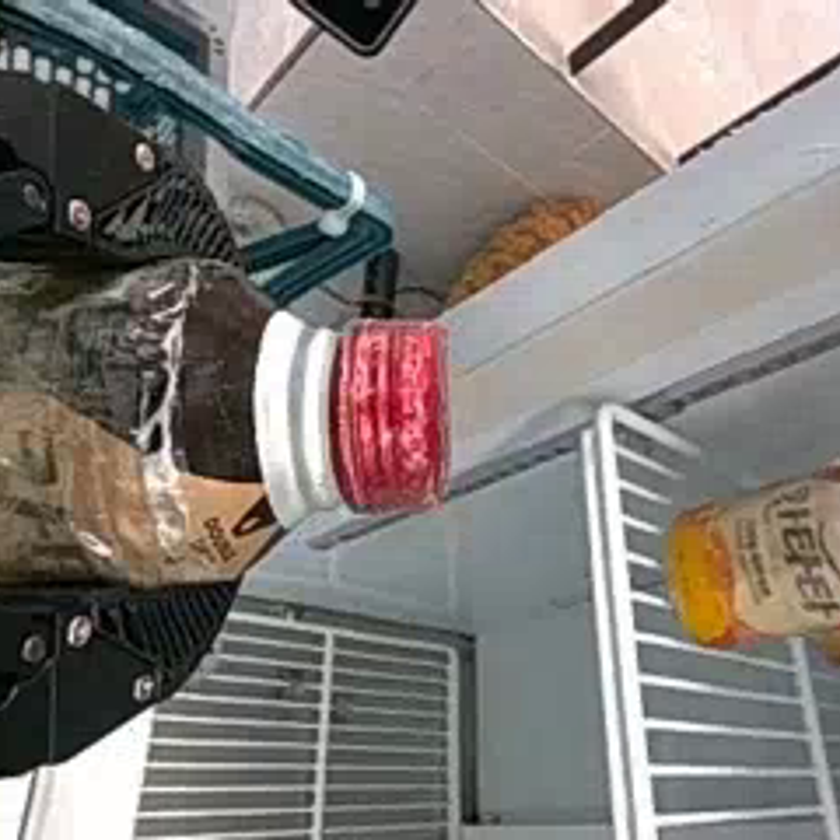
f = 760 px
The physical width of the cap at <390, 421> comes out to 2.2 cm.
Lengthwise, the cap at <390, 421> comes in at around 3.8 cm.
